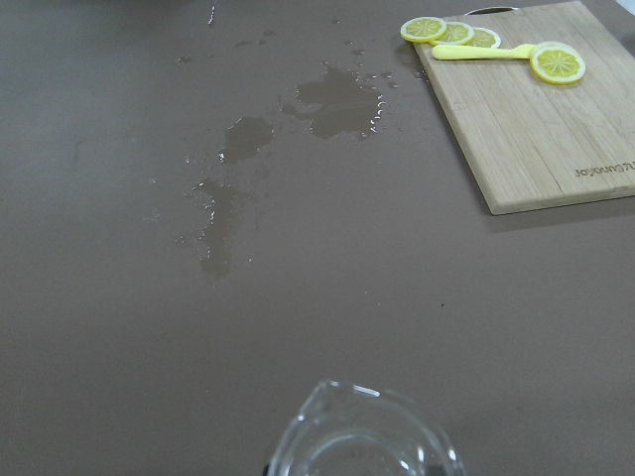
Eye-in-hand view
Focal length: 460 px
| the surface at x=595, y=384 depth | 0.334 m |
| the surface at x=373, y=252 depth | 0.415 m |
| the surface at x=586, y=279 depth | 0.386 m |
| the surface at x=601, y=135 depth | 0.464 m |
| the surface at x=277, y=277 depth | 0.405 m |
